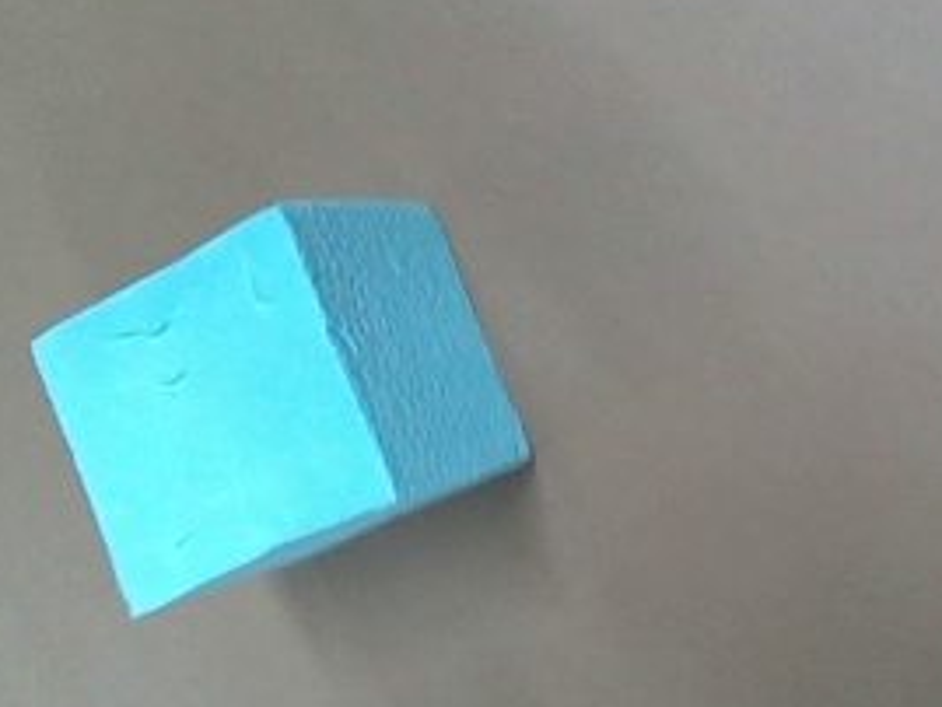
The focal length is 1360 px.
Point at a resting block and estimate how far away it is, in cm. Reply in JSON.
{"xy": [292, 386], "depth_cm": 24.1}
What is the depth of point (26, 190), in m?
0.330
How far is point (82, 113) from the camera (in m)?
0.324
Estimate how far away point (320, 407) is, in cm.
23.9
